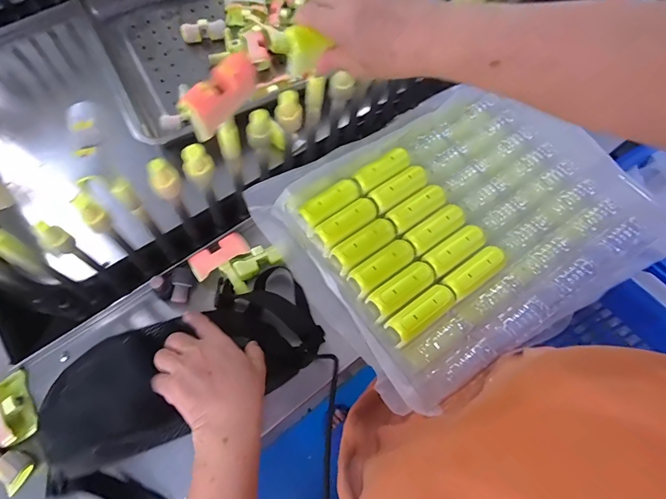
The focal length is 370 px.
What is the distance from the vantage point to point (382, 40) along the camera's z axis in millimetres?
300

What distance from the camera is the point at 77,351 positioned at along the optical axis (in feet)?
1.45

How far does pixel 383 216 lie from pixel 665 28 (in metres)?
0.26

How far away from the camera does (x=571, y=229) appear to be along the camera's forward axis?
0.46m

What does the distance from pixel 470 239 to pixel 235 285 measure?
0.948 feet

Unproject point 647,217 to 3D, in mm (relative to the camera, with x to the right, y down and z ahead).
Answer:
(368, -38, 479)

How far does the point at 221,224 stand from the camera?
51.5 centimetres

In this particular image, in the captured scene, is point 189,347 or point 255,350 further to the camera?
point 255,350

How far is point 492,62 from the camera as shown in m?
0.29

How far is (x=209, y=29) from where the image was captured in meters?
0.67

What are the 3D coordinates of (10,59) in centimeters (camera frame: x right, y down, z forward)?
(-63.3, -37.3, 67.8)

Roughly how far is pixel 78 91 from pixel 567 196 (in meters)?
0.95

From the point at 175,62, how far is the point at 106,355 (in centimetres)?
52.4

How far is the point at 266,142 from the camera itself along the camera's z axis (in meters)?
0.41

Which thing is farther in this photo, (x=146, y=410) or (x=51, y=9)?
(x=51, y=9)

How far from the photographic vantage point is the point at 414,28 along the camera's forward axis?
29.3cm

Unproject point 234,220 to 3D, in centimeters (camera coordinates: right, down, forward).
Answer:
(-14.2, -4.2, 52.5)

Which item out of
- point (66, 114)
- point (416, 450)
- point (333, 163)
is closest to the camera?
point (416, 450)

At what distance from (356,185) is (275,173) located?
0.12 metres

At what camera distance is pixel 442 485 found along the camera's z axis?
250mm

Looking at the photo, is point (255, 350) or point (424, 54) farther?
point (255, 350)

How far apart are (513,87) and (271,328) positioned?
1.161 ft

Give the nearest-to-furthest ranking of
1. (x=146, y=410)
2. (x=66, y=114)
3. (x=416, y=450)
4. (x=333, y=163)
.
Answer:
(x=416, y=450)
(x=146, y=410)
(x=333, y=163)
(x=66, y=114)
